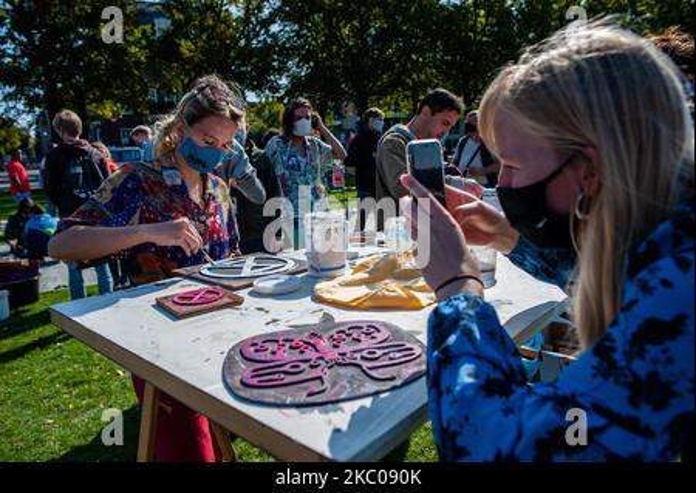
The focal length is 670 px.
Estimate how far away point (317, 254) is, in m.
1.851
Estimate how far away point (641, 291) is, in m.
0.927
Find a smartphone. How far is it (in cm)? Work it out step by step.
Position in the image: (427, 166)
Edge pixels: (418, 141), (443, 204)
Span in the image = √((443 − 418)² + (204 − 141)²) = 68 px
Physical span ≈ 15.0 cm
Distance = focal length × physical span ÷ span in the image = 670 × 15.0 ÷ 68 = 147.8 cm
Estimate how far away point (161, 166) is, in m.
2.030
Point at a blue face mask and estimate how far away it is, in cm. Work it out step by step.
Position in the image: (200, 156)
Edge pixels: (178, 149), (218, 163)
Span in the image = √((218 − 178)² + (163 − 149)²) = 42 px
Physical span ≈ 12.8 cm
Distance = focal length × physical span ÷ span in the image = 670 × 12.8 ÷ 42 = 204.2 cm
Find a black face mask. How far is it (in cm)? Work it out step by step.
Position in the image: (537, 214)
Edge pixels: (518, 187), (569, 249)
Span in the image = √((569 − 518)² + (249 − 187)²) = 80 px
Physical span ≈ 14.3 cm
Distance = focal length × physical span ÷ span in the image = 670 × 14.3 ÷ 80 = 119.8 cm
